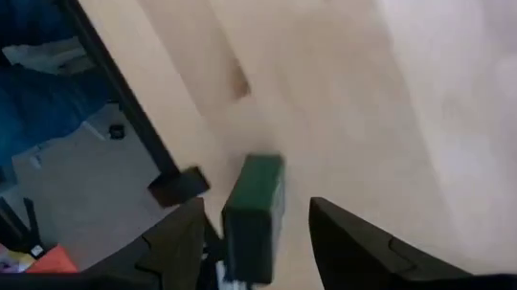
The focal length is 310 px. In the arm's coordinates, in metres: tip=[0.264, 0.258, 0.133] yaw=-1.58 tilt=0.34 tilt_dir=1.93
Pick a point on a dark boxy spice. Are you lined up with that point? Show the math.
Dark boxy spice: at (254, 214)
Going straight down, the gripper lands at: (301, 98)
Offset right in the picture ≈ -0.013 m
Offset up in the picture ≈ -0.047 m
Picture right, in the arm's axes = (cos(yaw), sin(yaw)) = (cos(-1.58), sin(-1.58)) = (-0.009, -1.000)
Picture up, in the arm's axes = (-sin(yaw), cos(yaw)) = (1.000, -0.009)
Move = offset right × picture right + offset up × picture up = -0.013 × (-0.009, -1.000) + (-0.047) × (1.000, -0.009) = (-0.047, 0.013) m
Target = tip + move = (0.264, 0.258) + (-0.047, 0.013) = (0.217, 0.271) m
Length of the move = √((-0.047)² + 0.013²) = 0.049 m
Lined up (within 0.02 m)? 0.049 ≥ 0.02, so no
